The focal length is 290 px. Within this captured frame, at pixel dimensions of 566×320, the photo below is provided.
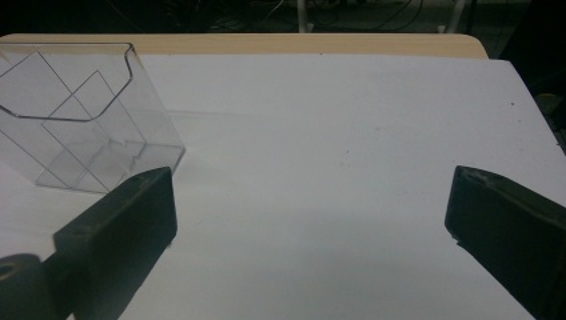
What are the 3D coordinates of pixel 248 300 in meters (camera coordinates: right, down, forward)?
(-0.020, 0.085, 0.175)

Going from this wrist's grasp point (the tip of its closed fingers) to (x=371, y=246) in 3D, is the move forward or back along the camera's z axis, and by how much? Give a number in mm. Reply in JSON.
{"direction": "forward", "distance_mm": 76}

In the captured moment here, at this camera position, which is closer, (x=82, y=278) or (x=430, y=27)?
(x=82, y=278)

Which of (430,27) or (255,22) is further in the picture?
(255,22)

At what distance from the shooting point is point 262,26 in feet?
5.509

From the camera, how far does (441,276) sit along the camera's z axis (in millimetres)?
172

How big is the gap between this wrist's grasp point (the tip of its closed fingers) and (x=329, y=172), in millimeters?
119

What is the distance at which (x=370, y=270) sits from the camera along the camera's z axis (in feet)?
0.588

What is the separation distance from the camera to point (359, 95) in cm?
28.2

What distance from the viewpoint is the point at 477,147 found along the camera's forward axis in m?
0.228

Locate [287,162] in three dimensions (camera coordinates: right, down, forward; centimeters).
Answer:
(0.5, 0.1, 24.0)

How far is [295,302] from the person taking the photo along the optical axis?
17.2 cm

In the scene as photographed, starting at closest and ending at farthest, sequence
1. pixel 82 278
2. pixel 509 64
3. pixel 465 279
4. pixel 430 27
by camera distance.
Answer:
pixel 82 278 → pixel 465 279 → pixel 509 64 → pixel 430 27

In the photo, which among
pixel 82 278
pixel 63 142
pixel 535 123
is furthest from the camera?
pixel 535 123

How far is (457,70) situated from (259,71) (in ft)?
0.676

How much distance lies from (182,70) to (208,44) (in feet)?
0.322

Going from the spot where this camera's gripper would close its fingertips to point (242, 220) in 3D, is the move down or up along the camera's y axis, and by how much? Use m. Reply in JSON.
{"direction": "down", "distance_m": 0.035}

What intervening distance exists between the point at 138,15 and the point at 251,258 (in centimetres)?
160.4

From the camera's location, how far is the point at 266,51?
1.292 ft

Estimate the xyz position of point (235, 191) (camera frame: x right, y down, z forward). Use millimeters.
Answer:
(-36, 24, 227)

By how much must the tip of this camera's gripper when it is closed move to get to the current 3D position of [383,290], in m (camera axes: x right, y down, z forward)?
(0.052, 0.069, 0.059)

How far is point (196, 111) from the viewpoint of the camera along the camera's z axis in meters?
0.296

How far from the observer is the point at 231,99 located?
0.992 feet

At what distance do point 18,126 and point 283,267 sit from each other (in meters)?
0.203

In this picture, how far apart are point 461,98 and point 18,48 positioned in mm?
363

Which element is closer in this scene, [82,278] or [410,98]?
[82,278]

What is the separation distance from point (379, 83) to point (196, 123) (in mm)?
186
